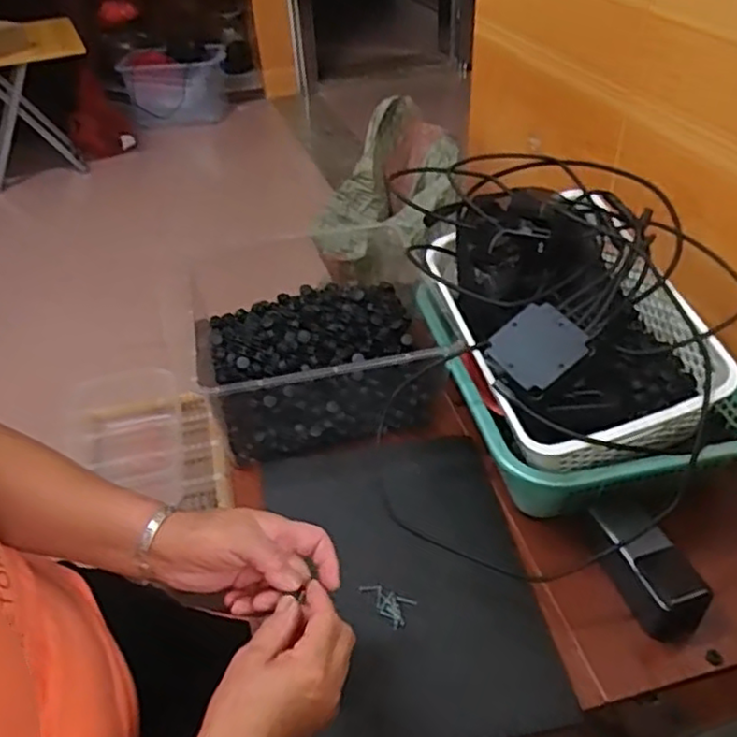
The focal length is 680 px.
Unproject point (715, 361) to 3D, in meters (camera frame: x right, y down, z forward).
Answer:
(0.321, -0.006, 0.630)

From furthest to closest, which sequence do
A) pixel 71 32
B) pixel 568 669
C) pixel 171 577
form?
pixel 71 32 > pixel 568 669 > pixel 171 577

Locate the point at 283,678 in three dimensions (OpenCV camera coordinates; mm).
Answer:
(-53, 196, 430)

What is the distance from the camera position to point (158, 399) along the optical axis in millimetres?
1230

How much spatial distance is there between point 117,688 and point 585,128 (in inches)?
34.29

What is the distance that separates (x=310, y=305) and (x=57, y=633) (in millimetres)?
518

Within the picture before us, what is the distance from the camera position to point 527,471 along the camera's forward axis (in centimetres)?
66.0

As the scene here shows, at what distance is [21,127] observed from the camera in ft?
8.188

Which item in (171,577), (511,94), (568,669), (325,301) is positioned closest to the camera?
(171,577)

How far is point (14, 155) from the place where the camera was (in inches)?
100.01

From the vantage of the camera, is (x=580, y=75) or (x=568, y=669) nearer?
(x=568, y=669)

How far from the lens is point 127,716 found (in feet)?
1.707

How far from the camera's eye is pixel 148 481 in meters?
1.038

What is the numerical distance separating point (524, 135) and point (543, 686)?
829 mm

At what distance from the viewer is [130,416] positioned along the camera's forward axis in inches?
47.09

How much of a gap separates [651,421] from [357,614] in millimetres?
321

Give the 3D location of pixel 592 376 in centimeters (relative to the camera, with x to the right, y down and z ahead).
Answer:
(22.7, 0.8, 68.9)

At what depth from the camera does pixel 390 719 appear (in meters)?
0.568

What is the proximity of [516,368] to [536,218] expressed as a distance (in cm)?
15.7

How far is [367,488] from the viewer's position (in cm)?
69.5

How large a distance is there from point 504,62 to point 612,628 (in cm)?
85.0

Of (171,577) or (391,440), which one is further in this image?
(391,440)

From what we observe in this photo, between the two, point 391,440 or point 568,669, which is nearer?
point 568,669
